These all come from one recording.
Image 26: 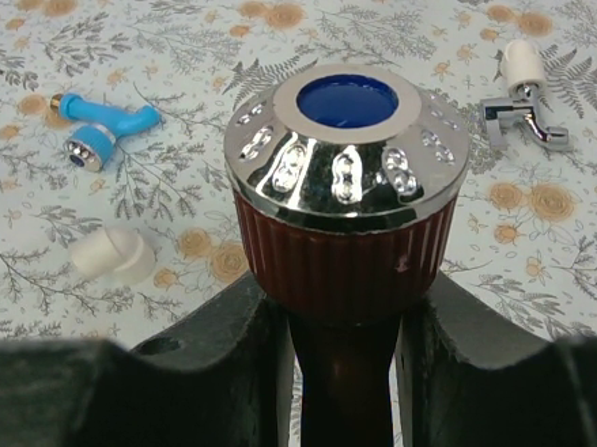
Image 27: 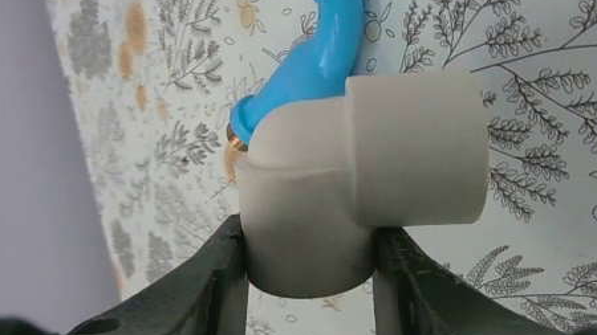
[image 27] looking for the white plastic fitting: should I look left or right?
Right.
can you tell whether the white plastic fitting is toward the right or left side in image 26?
Left.
